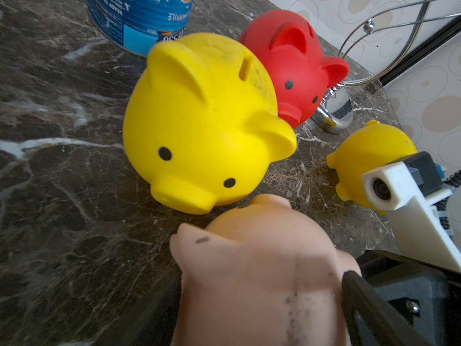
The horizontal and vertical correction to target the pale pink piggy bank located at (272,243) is 0.6 cm to the right and 1.8 cm up.
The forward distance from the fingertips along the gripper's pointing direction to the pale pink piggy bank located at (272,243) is 0.6 cm.
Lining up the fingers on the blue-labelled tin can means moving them 10.5 cm to the left and 12.0 cm up.
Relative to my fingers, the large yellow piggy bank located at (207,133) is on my left.
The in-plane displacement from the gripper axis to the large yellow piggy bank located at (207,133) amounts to 2.7 cm to the left and 5.9 cm up.
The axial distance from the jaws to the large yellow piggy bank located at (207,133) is 3.6 cm.
